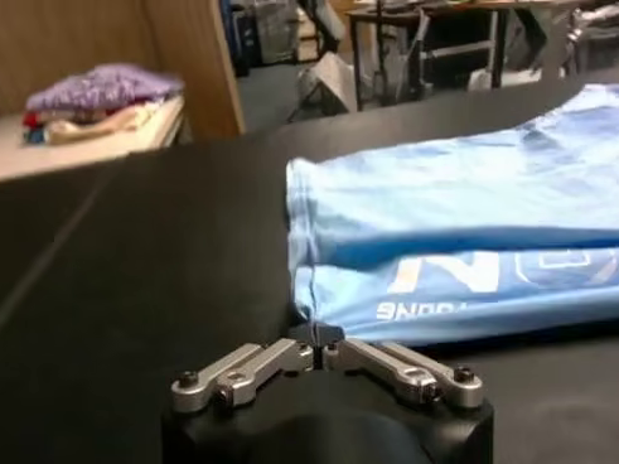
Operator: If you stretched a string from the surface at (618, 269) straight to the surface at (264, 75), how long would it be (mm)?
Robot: The straight-line distance between the surface at (618, 269) and the surface at (264, 75) is 5510 mm.
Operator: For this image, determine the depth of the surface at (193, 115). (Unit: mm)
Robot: In this image, the depth of the surface at (193, 115) is roughly 1196 mm.
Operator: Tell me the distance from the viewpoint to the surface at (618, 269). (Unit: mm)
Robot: The camera's distance to the surface at (618, 269) comes out to 241 mm.
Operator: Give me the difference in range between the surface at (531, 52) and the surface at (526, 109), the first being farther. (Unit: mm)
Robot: The distance from the camera to the surface at (531, 52) minus the distance to the surface at (526, 109) comes out to 2183 mm.
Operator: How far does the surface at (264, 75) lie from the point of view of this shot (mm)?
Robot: The surface at (264, 75) appears at a camera distance of 5311 mm.
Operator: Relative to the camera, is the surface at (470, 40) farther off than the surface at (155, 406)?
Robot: yep
